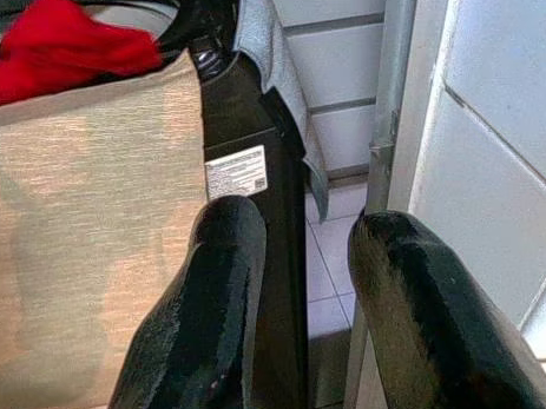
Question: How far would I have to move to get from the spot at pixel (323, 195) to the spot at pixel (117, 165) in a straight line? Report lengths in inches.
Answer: 9.1 in.

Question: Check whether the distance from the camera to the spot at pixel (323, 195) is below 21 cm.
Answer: No.

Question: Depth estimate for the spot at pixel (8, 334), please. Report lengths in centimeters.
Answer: 40.0 cm.

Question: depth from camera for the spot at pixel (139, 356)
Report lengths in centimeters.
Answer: 6.2 cm.

